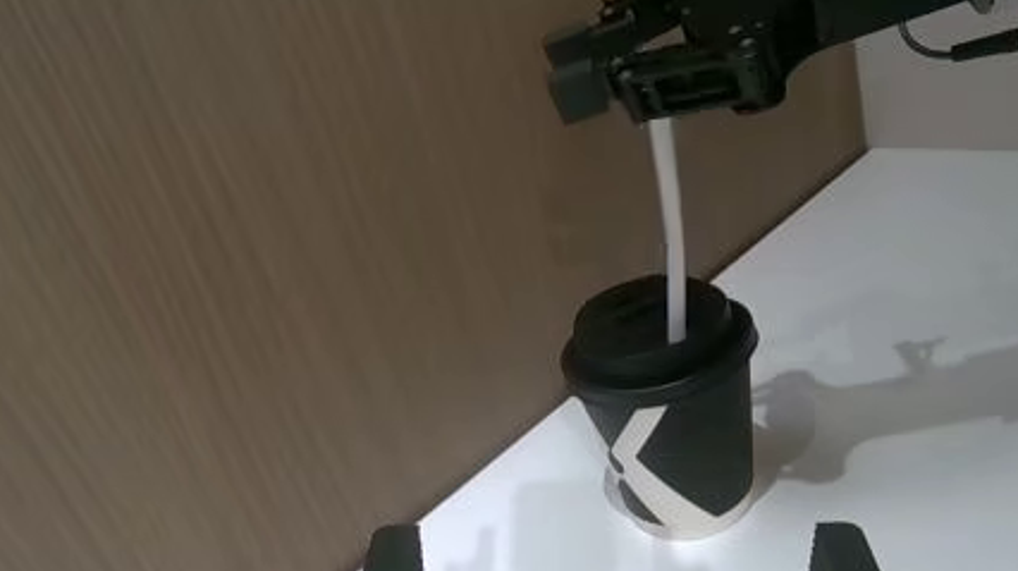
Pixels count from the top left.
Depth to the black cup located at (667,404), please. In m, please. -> 0.404 m
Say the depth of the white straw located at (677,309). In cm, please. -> 41.0 cm
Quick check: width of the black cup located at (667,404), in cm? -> 7.6 cm
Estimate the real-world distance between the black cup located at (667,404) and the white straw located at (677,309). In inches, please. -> 1.7 in
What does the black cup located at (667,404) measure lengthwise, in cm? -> 12.3 cm
